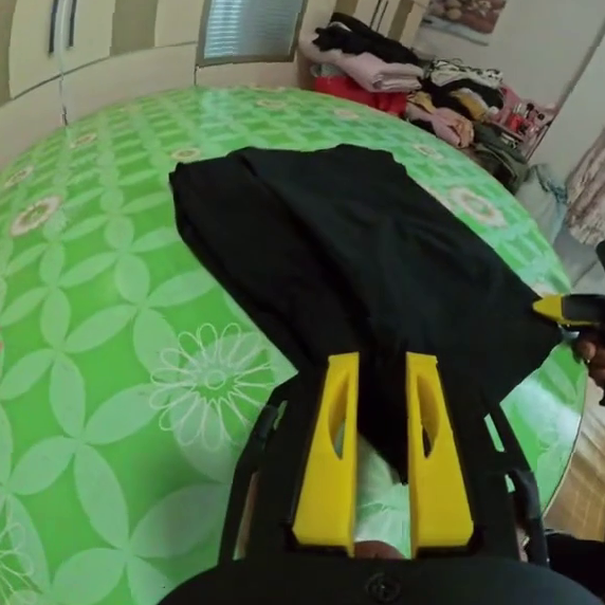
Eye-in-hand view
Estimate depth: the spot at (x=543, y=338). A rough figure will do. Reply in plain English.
24 centimetres.

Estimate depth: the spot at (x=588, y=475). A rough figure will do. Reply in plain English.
45 centimetres.

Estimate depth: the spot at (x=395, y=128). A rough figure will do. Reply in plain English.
71 centimetres.

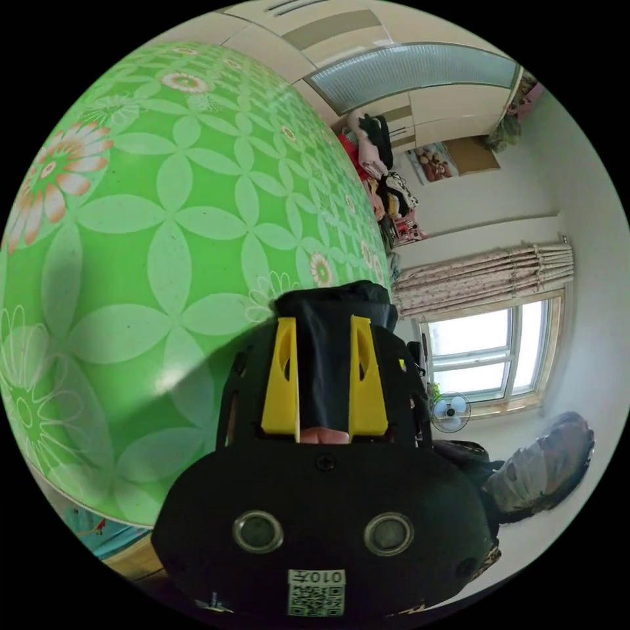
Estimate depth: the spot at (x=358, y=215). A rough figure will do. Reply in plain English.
55 centimetres.

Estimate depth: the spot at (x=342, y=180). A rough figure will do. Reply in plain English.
49 centimetres.

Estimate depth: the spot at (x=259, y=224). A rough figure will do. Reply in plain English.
18 centimetres.

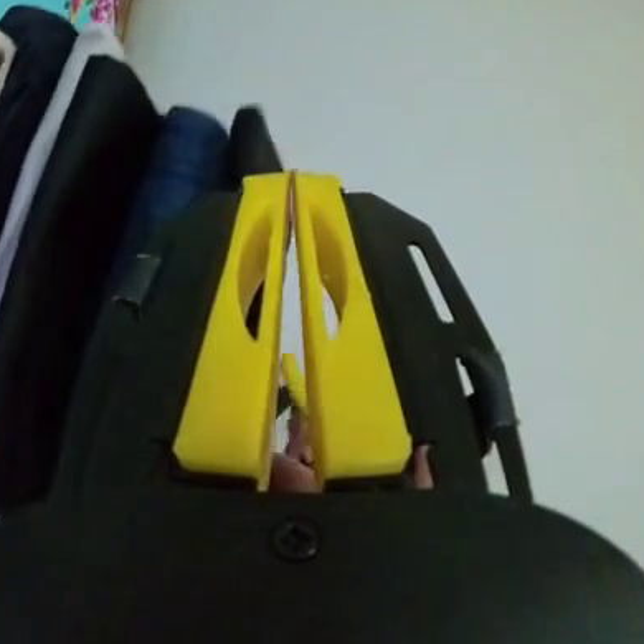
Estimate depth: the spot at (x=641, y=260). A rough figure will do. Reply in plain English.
112 centimetres.

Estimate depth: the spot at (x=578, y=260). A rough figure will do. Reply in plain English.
116 centimetres.

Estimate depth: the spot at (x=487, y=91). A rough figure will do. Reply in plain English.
123 centimetres.

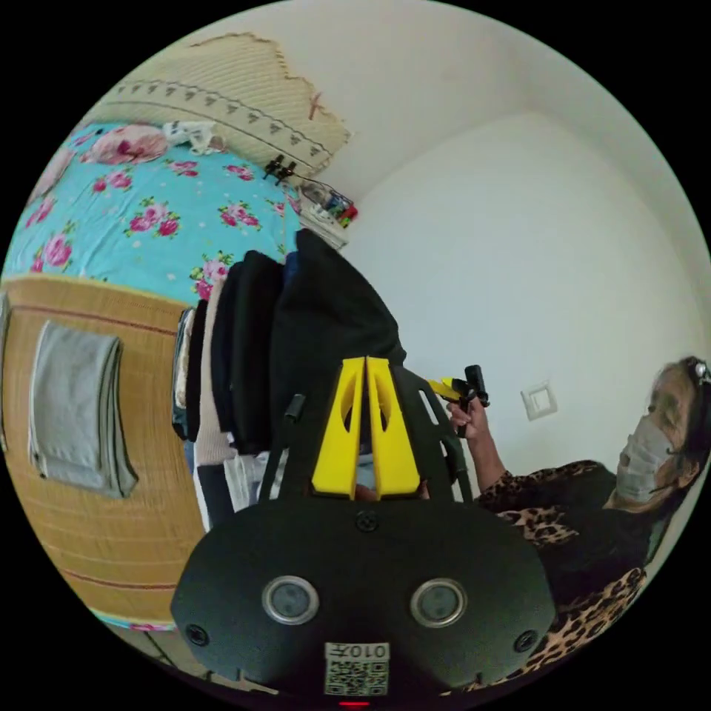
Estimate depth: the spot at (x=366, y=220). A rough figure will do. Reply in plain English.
153 centimetres.

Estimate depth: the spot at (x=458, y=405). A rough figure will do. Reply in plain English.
36 centimetres.

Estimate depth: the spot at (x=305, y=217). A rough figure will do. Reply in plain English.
126 centimetres.

